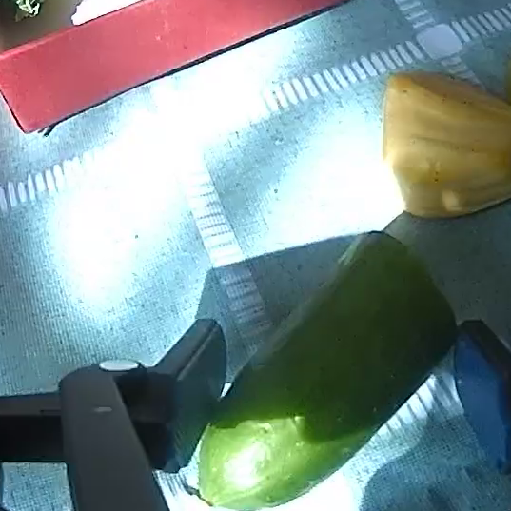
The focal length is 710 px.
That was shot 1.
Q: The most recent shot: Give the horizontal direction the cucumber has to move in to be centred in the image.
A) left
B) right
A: A)
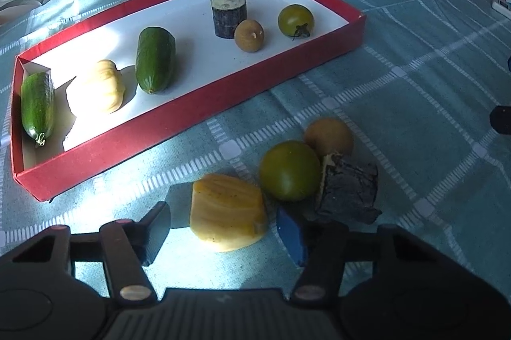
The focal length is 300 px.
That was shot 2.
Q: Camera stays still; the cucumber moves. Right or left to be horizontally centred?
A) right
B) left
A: A)
